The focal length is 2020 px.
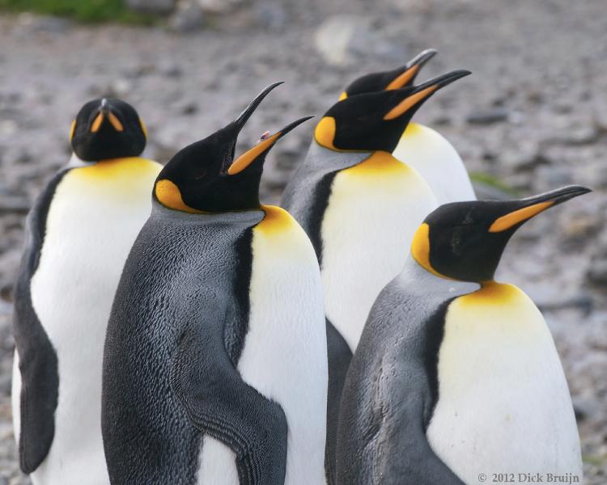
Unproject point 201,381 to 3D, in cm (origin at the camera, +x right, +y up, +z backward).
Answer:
(-25, -34, -491)

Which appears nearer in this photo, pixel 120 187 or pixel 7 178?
pixel 120 187

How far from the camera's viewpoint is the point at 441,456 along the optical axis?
5133mm

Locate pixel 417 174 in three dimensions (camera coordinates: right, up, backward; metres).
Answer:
(0.40, 0.24, -7.07)

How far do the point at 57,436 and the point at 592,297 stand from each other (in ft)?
15.8

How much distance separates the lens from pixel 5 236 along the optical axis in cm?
1195

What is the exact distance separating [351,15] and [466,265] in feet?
79.1

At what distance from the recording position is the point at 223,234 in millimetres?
5254

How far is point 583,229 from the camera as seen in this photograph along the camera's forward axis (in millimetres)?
12102

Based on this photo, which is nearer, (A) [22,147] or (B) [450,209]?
(B) [450,209]

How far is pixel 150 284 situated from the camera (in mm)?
5152

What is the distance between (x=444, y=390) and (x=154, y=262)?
814mm

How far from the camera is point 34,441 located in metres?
6.52

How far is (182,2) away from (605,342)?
1829cm

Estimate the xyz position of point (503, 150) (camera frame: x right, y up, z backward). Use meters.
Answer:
(1.52, 0.70, -15.30)

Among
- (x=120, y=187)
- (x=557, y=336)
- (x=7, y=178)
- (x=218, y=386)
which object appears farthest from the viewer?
(x=7, y=178)

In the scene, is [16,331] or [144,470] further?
[16,331]

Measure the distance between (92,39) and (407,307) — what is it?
20664 mm

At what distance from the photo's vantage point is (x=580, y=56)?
23.0 m

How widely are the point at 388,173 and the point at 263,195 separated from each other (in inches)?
262

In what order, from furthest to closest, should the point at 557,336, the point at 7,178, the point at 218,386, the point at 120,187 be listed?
the point at 7,178 > the point at 557,336 > the point at 120,187 > the point at 218,386

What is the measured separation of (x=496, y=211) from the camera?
5.22 meters

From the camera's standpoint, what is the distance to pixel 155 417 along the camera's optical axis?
502cm
